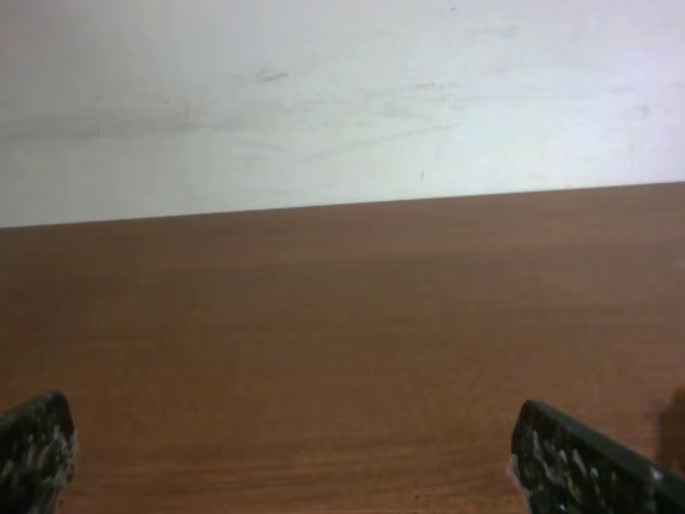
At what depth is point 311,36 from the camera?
528 millimetres

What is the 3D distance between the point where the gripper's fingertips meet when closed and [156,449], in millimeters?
247

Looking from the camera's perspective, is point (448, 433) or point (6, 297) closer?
point (448, 433)

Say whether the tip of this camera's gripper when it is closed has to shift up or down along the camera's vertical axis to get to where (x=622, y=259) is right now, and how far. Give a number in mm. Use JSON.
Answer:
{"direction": "up", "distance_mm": 32}

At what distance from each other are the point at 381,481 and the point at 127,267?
37.2 cm

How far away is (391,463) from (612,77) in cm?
53.2

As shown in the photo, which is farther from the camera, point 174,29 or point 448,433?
point 174,29

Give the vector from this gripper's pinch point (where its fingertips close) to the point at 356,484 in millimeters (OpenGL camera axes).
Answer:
(17, -100, -178)

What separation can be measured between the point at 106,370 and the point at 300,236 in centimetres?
26.8

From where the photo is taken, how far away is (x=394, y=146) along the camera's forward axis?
599 mm

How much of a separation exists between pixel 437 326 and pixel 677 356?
0.171 m

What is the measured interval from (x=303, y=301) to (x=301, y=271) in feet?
0.178

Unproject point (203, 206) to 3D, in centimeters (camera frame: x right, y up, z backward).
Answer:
(-19.1, 6.9, -62.0)

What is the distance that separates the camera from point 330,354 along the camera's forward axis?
371mm

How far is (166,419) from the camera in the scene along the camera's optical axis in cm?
31.6

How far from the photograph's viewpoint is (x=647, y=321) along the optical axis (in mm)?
395

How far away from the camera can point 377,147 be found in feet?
1.962

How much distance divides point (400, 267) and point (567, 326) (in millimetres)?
160

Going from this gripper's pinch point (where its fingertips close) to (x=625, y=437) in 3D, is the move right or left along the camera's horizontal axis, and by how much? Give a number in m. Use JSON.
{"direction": "right", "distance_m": 0.184}

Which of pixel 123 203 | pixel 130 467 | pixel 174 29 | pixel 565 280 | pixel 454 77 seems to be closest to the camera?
pixel 130 467

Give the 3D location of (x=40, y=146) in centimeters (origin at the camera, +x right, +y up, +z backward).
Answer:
(-39.0, 14.3, -56.4)

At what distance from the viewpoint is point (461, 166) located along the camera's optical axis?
61.8cm

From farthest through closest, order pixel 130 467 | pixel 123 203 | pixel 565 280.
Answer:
pixel 123 203 → pixel 565 280 → pixel 130 467

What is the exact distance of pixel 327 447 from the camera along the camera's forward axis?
0.295m

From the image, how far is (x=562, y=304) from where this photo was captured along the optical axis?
42.0 centimetres

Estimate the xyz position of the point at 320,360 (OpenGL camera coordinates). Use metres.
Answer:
(-0.018, -0.082, -0.366)

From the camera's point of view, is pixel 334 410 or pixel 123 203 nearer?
pixel 334 410
